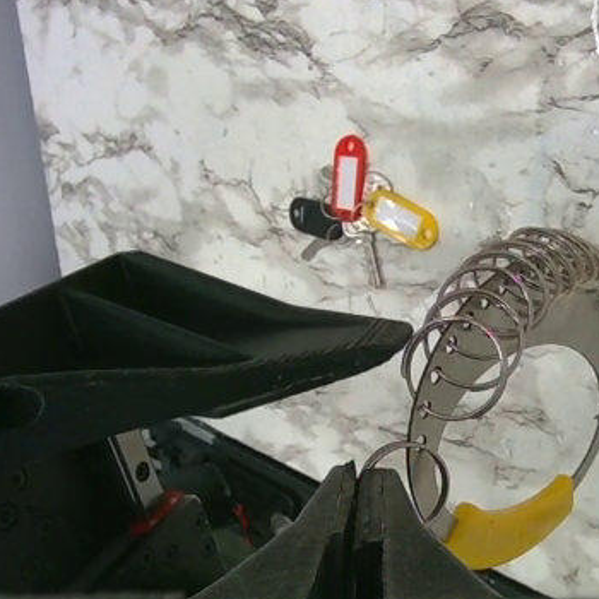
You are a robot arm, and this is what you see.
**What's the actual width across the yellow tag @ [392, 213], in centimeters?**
2.3 centimeters

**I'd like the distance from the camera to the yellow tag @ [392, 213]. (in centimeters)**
38.1 centimeters

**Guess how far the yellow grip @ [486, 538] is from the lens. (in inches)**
7.6 inches

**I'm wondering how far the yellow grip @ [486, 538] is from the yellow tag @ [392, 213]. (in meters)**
0.239 meters

